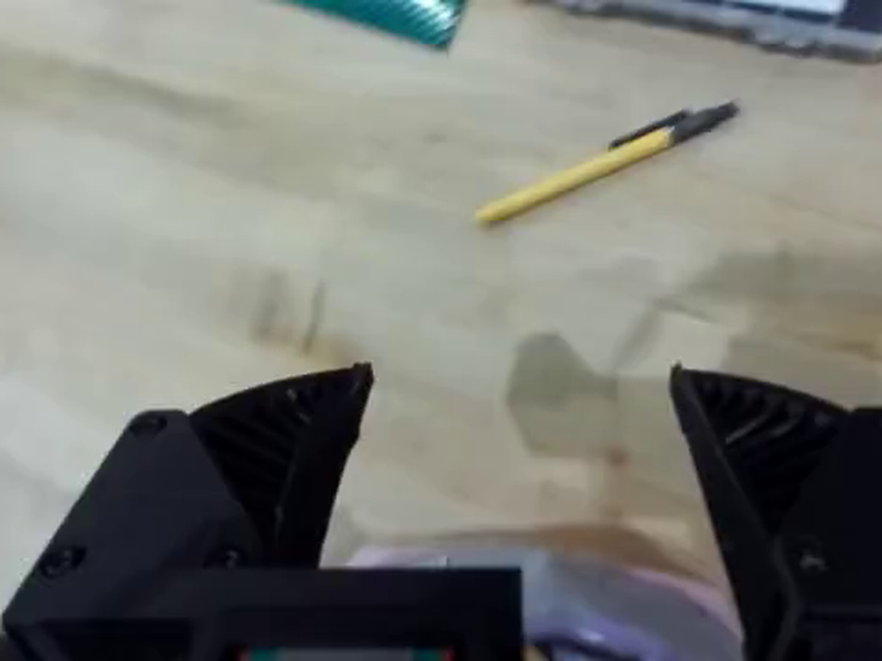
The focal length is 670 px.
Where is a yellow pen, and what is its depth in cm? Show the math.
Pixel: (682, 125)
Edges: (477, 215), (733, 104)
Size in the image = sqrt((733 - 477)^2 + (215 - 104)^2) = 279 px
Actual size: about 14.6 cm
Depth = focal length * actual size / size in the image = 670 * 14.6 / 279 = 35.1 cm
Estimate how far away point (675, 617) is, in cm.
32.2
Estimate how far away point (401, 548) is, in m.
0.393
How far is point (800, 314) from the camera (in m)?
0.334
